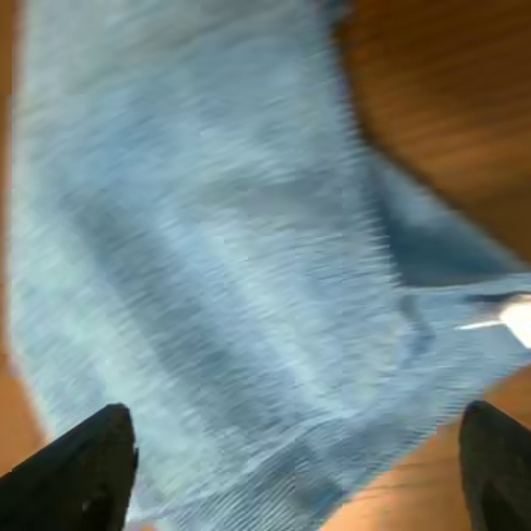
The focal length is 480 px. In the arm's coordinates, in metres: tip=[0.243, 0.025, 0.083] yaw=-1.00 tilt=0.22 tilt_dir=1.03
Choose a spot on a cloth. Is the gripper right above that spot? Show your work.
Cloth: at (254, 282)
Spot straight below the gripper: (315, 295)
Error right in the picture ≈ -0.024 m
Error up in the picture ≈ 0.005 m
Picture right, in the arm's axes = (cos(yaw), sin(yaw)) = (cos(-1.00), sin(-1.00)) = (0.540, -0.841)
Picture up, in the arm's axes = (-sin(yaw), cos(yaw)) = (0.841, 0.540)
Move = error right · picture right + error up · picture up = -0.024 · (0.540, -0.841) + 0.005 · (0.841, 0.540) = (-0.009, 0.023) m
New position = tip + move = (0.243, 0.025) + (-0.009, 0.023) = (0.234, 0.048) m
Distance to move = √((-0.009)² + 0.023²) = 0.025 m
Lined up (within 0.02 m)? 0.025 ≥ 0.02, so no
